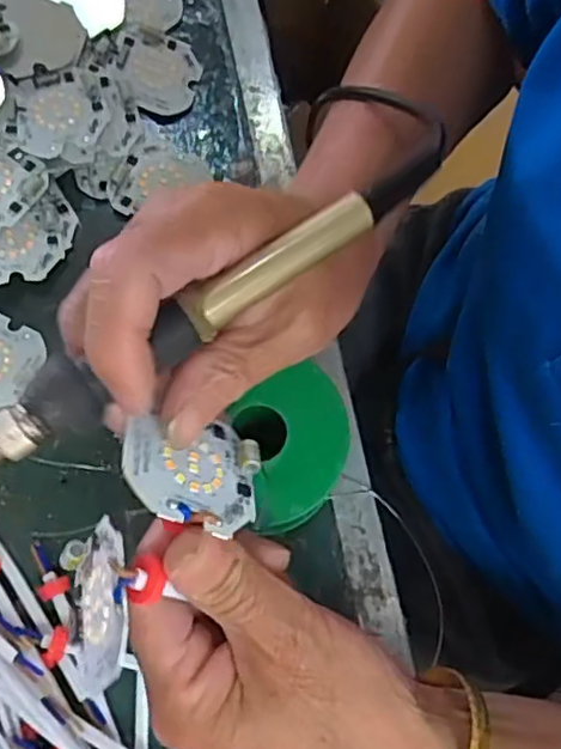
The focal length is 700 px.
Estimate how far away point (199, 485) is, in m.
0.209
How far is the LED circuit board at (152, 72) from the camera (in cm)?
37.6
